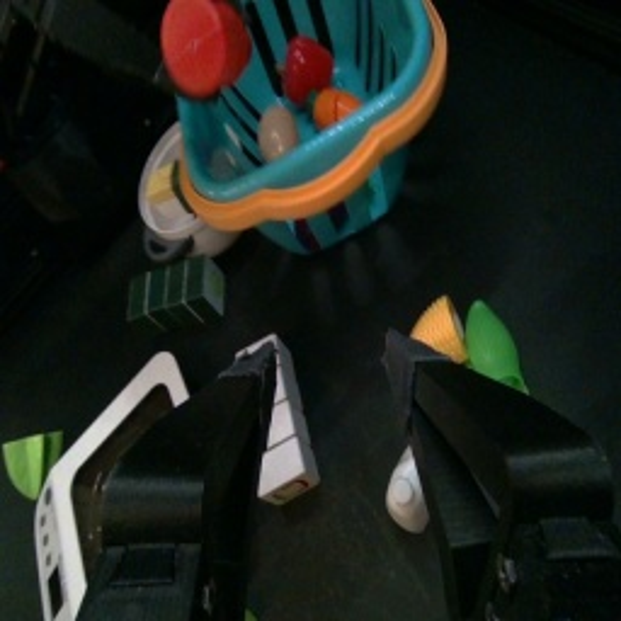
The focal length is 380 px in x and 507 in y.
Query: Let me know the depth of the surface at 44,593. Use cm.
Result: roughly 32 centimetres
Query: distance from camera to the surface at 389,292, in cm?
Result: roughly 33 centimetres
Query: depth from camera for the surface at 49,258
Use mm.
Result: roughly 477 millimetres
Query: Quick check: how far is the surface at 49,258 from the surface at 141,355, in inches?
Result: roughly 8 inches
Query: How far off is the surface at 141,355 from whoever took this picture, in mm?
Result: roughly 398 millimetres
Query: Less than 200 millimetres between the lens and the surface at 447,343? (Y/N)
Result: N
